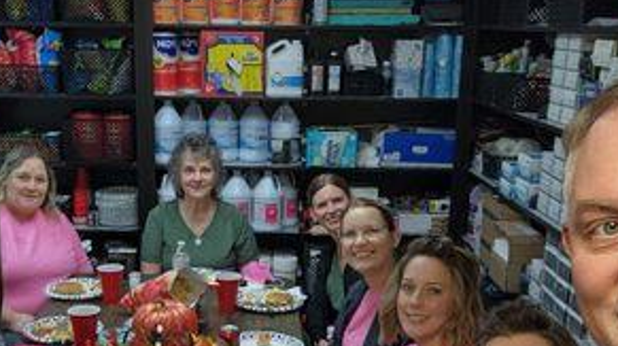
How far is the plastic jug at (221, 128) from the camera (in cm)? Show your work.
Edges: (227, 102), (227, 161)
Real size ≈ 31.6 cm
Size in pixels = 161 - 102 = 59 px
Focal length ≈ 840 px
Distance from the camera = focal length · real size / size in pixels = 840 · 31.6 / 59 = 449.9 cm
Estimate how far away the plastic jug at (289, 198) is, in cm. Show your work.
Edges: (287, 174), (289, 230)
Real size ≈ 29.9 cm
Size in pixels = √((289 - 287)² + (230 - 174)²) = 56 px
Distance from the camera = focal length · real size / size in pixels = 840 · 29.9 / 56 = 448.5 cm
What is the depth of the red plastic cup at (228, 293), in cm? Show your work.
Edges: (229, 272), (223, 314)
Real size ≈ 14.7 cm
Size in pixels = √((229 - 223)² + (314 - 272)²) = 42 px
Distance from the camera = focal length · real size / size in pixels = 840 · 14.7 / 42 = 294.0 cm
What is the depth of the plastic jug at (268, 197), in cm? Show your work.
Edges: (267, 171), (266, 231)
Real size ≈ 31.8 cm
Size in pixels = √((267 - 266)² + (231 - 171)²) = 60 px
Distance from the camera = focal length · real size / size in pixels = 840 · 31.8 / 60 = 445.2 cm
